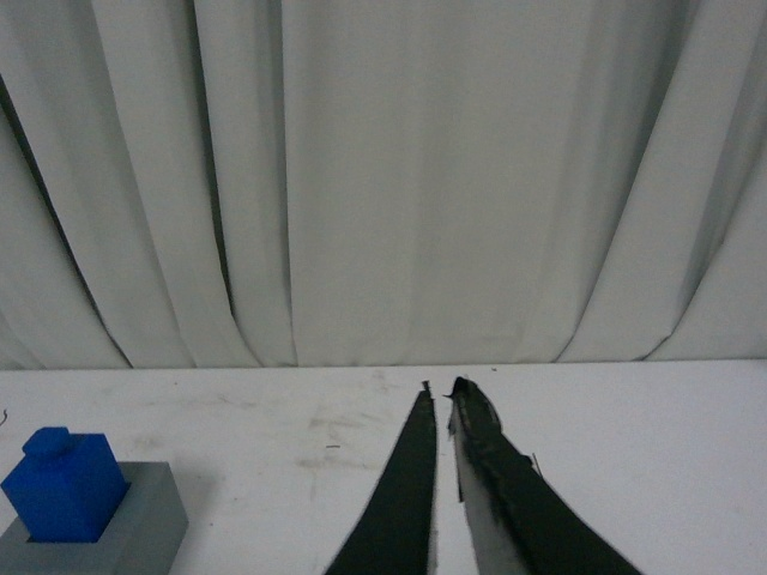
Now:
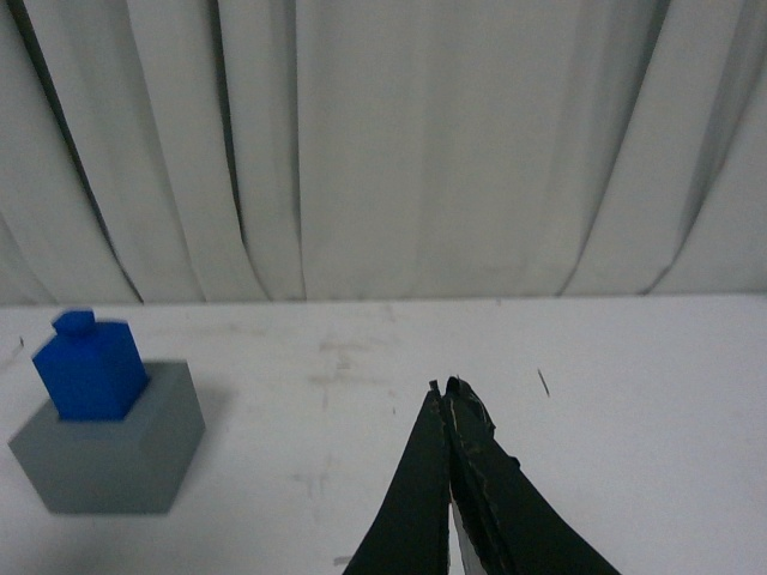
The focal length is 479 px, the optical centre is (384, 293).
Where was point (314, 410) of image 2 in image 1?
[301, 500]
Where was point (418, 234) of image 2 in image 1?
[411, 305]
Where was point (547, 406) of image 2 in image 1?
hidden
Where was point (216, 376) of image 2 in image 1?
[202, 458]
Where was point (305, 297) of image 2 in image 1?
[296, 363]
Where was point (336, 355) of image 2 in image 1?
[326, 432]
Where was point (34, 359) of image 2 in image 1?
[2, 486]
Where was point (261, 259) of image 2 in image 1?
[251, 328]
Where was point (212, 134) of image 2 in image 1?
[199, 213]
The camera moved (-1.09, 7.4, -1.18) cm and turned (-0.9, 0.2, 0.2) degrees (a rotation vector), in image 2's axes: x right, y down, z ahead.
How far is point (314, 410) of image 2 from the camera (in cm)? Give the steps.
Same point in image 1: (301, 500)
Lens distortion: small
Corrected for the turn = (301, 500) rotated by (0.9, -0.2, -0.2) degrees = (301, 492)
Shift in y = 492 - 410 = 82 px
Pixels from centre = 492 - 293 = 199 px
Depth = (focal length * move down - pixels from centre * move ahead) / shift = (479 * 7.4 - 199 * (-1.18)) / 82 = (3544.6 - (-234.82)) / 82 = 3779.42 / 82 = 46.1 cm
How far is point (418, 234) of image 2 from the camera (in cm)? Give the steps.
Same point in image 1: (411, 305)
Lens distortion: small
Corrected for the turn = (411, 305) rotated by (0.9, -0.2, -0.2) degrees = (409, 297)
Shift in y = 297 - 234 = 63 px
Pixels from centre = 297 - 293 = 4 px
Depth = (focal length * move down - pixels from centre * move ahead) / shift = (479 * 7.4 - 4 * (-1.18)) / 63 = (3544.6 - (-4.72)) / 63 = 3549.32 / 63 = 56.3 cm
